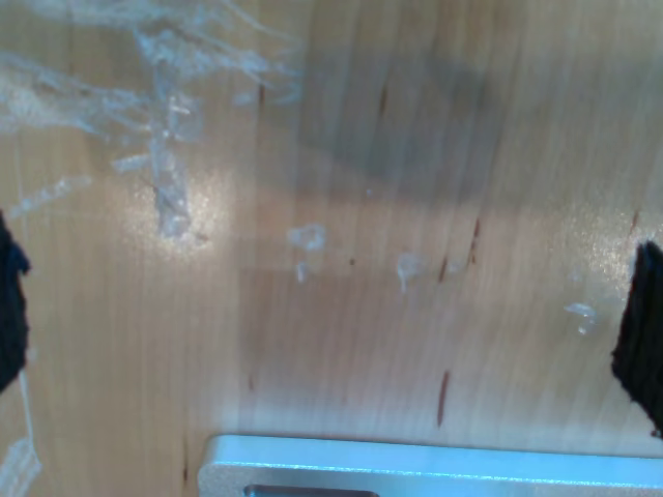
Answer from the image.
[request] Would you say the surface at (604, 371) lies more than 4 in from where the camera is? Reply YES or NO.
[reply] YES
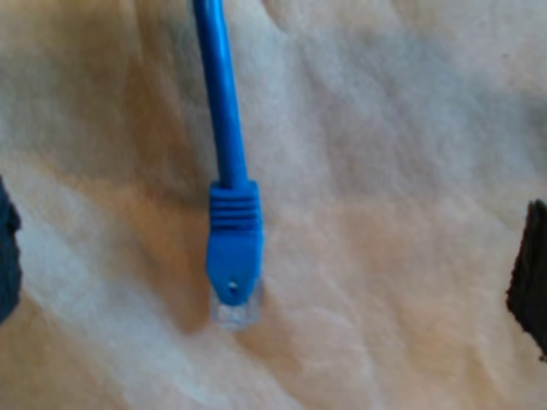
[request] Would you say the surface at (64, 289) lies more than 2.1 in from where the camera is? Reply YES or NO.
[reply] YES
